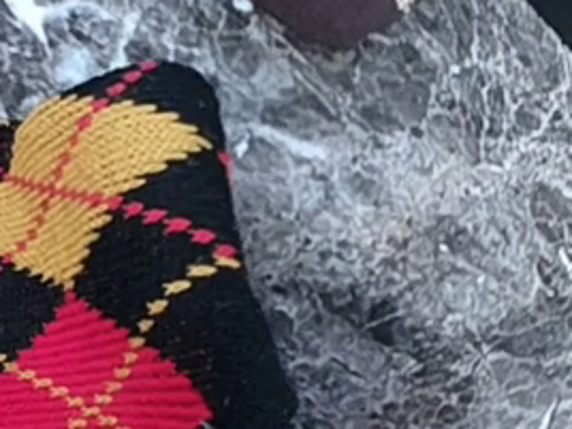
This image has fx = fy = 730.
Need depth of the spot at (186, 92) from the camera. Use a full sentence. Looking through the camera, the spot at (186, 92) is about 11.3 centimeters away.
Which is further off, the spot at (538, 248) or the spot at (30, 148)? Use a full sentence. Between the spot at (538, 248) and the spot at (30, 148), the one lying at greater depth is the spot at (538, 248).
I'd like the distance from the camera to the spot at (387, 135). Use a full sentence. The spot at (387, 135) has a depth from the camera of 16.7 centimeters.
From where this photo was taken, how far away is the spot at (35, 159)? Use a full sentence. The spot at (35, 159) has a depth from the camera of 12.0 centimeters.
Depth to the spot at (338, 417), please. Use a full sentence. The depth of the spot at (338, 417) is 14.8 centimeters.
what depth is the spot at (20, 299) at
Use a full sentence. The spot at (20, 299) lies at roughly 11.9 centimeters from the camera.
